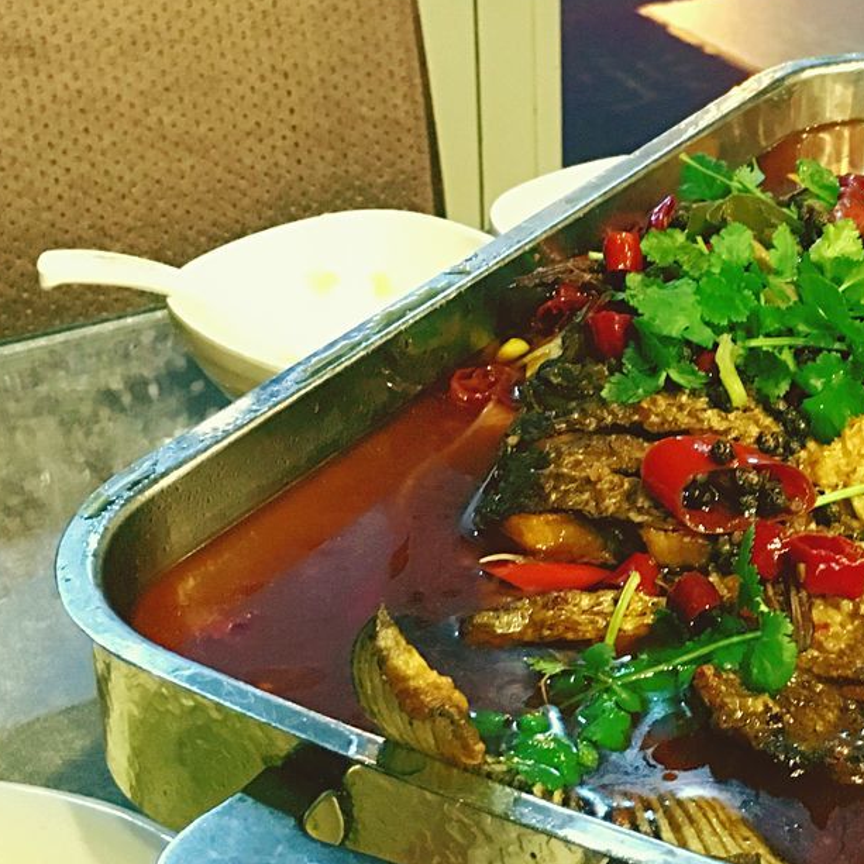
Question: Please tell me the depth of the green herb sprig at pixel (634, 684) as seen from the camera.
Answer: It's 69.5 centimetres away.

